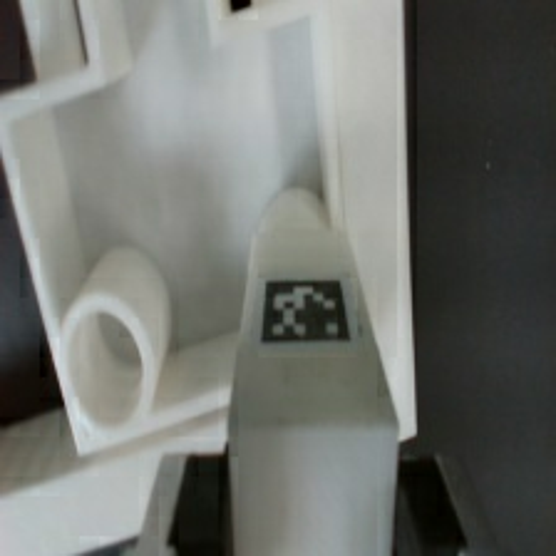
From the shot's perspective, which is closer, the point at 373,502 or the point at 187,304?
the point at 373,502

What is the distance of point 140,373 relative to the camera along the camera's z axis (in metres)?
0.155

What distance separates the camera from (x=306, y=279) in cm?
9.2

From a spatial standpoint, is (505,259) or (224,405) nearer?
(224,405)

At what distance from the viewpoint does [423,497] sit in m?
0.075

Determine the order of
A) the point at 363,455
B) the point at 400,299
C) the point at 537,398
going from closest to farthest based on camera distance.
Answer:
the point at 363,455 < the point at 400,299 < the point at 537,398

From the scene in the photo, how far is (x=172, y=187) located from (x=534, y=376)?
164 millimetres

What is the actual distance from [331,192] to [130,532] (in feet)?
0.337

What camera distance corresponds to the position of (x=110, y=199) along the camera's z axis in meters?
0.149

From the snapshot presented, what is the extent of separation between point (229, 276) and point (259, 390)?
9.0 centimetres

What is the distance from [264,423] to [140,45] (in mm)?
105

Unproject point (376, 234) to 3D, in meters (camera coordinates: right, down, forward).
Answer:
(0.031, -0.007, 0.128)

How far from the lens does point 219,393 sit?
0.141 m

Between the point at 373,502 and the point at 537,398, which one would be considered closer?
the point at 373,502

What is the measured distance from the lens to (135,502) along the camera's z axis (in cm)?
14.5

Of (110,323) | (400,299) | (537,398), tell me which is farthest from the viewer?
(537,398)

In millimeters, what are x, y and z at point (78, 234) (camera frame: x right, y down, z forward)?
(-78, -8, 151)

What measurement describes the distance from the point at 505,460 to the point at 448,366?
0.143ft

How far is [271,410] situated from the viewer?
0.067 m

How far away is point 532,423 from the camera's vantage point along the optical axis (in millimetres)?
182

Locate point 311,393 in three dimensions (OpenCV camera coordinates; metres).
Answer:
(0.005, 0.012, 0.070)

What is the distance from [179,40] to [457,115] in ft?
0.343

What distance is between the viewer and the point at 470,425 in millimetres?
181
